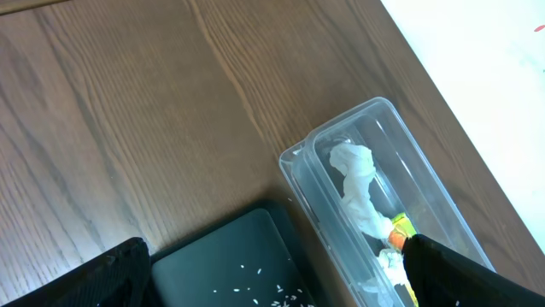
What's the as-the-crow-flies distance from pixel (154,195) to pixel (24,203), in mm? Tell me briefly.
Between pixel (154,195) and pixel (24,203), the distance is 136 millimetres.
What's the as-the-crow-flies distance from pixel (66,216) to pixel (178,91), in mm? Tell me briefly.
Between pixel (66,216) and pixel (178,91), the distance is 204 millimetres.
What's the as-the-crow-flies distance from pixel (46,87) to pixel (58,139), in mm? Tell me briefly.
Between pixel (46,87) and pixel (58,139), the distance is 71 millimetres.
